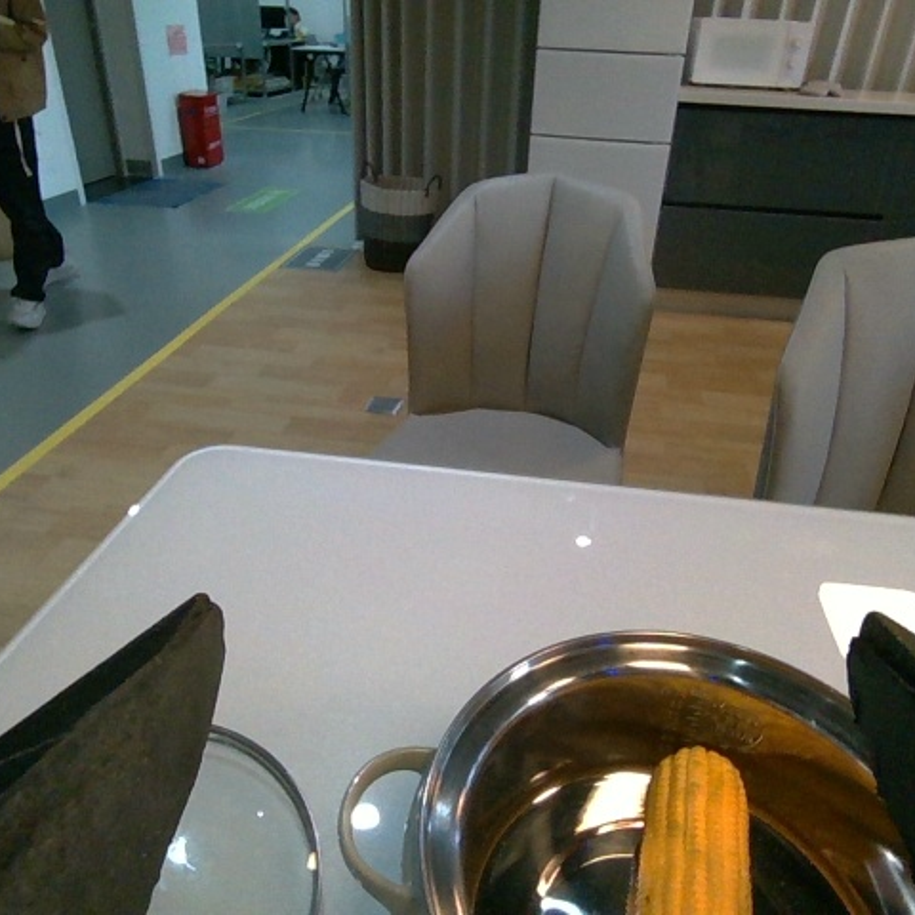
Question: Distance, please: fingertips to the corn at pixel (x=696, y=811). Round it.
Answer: About 28 cm

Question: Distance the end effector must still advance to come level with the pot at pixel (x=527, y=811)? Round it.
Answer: About 17 cm

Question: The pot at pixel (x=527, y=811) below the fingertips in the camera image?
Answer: Yes

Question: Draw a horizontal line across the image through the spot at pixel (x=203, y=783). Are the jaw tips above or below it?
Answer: Above

